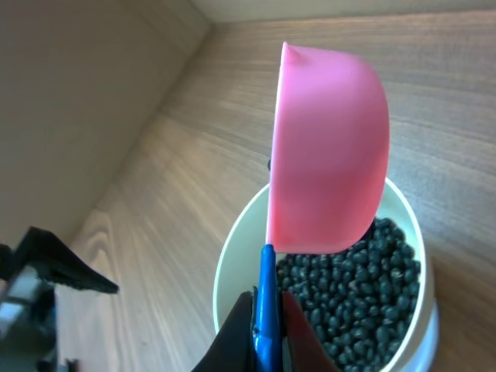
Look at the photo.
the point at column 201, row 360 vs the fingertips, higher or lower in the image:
lower
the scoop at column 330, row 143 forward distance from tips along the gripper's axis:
23 mm
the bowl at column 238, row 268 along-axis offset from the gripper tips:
160 mm
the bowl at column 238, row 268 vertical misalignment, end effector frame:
113 mm down
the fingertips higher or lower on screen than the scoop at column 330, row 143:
lower
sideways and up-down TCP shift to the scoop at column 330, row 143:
18 mm to the right / 42 mm up
